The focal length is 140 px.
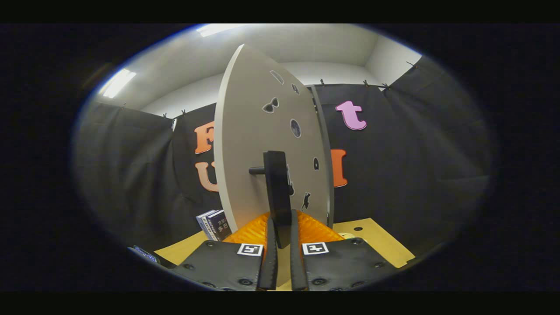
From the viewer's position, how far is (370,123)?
0.744 metres

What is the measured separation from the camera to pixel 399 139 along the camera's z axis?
0.693 metres

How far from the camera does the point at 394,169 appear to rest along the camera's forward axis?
0.711 meters

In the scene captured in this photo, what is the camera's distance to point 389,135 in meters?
0.713

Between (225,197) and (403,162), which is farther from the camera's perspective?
(403,162)

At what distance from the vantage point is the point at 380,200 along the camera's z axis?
744mm

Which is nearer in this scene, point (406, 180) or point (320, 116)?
point (320, 116)

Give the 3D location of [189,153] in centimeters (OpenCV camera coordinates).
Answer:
(-81.4, -9.8, 104.6)

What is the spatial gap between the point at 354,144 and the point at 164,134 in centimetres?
159.8

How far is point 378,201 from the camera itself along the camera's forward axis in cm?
75.0

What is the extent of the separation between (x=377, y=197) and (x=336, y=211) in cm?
29.3

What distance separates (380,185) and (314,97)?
74.0cm

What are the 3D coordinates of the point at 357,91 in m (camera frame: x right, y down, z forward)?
(0.494, -0.553, 0.753)

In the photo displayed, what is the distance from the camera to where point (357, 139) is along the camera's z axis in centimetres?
76.9

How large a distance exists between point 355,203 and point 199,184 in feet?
3.863

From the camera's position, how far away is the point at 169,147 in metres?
1.038

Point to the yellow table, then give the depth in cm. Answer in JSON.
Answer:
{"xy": [376, 240], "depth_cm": 50.9}

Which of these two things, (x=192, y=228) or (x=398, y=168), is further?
(x=192, y=228)

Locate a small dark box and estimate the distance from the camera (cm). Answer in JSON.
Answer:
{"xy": [214, 224], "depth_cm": 56.6}
